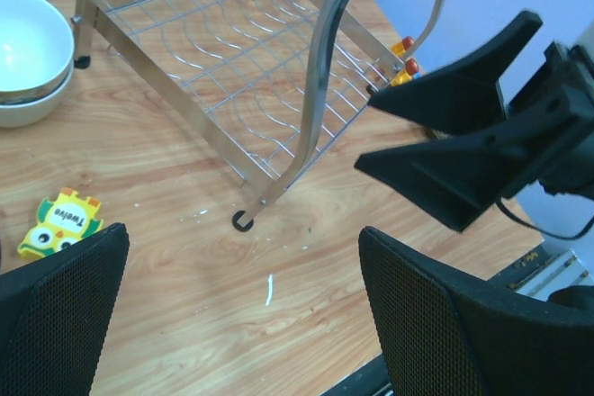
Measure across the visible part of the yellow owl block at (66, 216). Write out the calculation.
Real size ≈ 6.7 cm
Edge pixels: (24, 238), (98, 201)
Size in the image = √((98 − 24)² + (238 − 201)²) = 83 px
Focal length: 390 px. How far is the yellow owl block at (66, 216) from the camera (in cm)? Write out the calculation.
Depth = focal length × real size / size in the image = 390 × 6.7 / 83 = 31.5 cm
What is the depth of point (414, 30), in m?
0.83
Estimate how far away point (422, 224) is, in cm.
55.2
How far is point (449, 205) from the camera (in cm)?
24.9
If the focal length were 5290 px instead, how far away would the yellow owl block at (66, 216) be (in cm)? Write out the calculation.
Depth = focal length × real size / size in the image = 5290 × 6.7 / 83 = 427.0 cm
